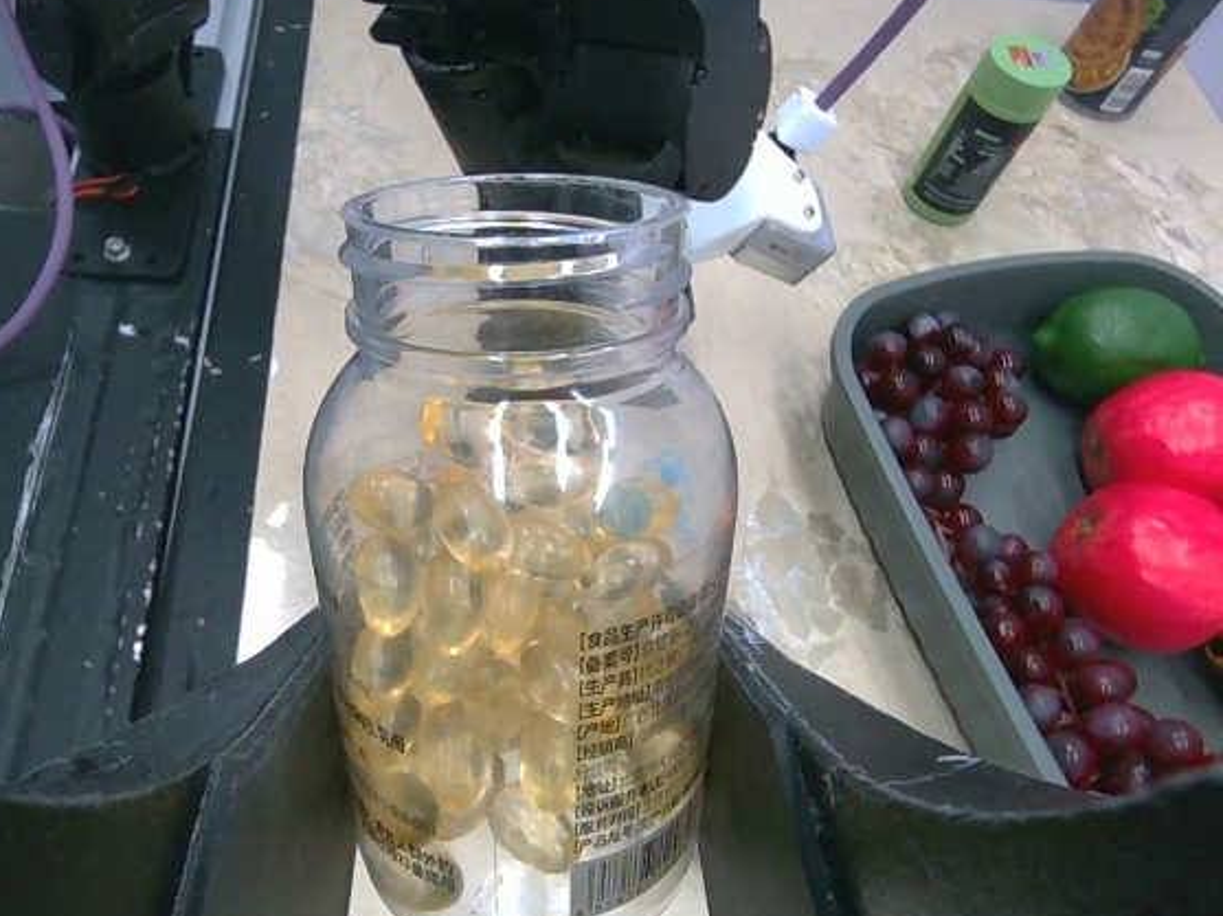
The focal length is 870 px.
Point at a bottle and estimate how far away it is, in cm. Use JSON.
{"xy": [523, 453], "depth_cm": 8.4}
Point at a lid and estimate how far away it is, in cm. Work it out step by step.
Pixel: (1026, 69)
Edge pixels: (1000, 113), (1043, 39)
Apparent size = √((1043 - 1000)² + (113 - 39)²) = 86 px
Real size ≈ 5.1 cm
Distance from the camera = focal length × real size / apparent size = 870 × 5.1 / 86 = 51.6 cm
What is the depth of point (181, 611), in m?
0.395
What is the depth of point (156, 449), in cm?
42.9
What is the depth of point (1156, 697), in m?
0.417
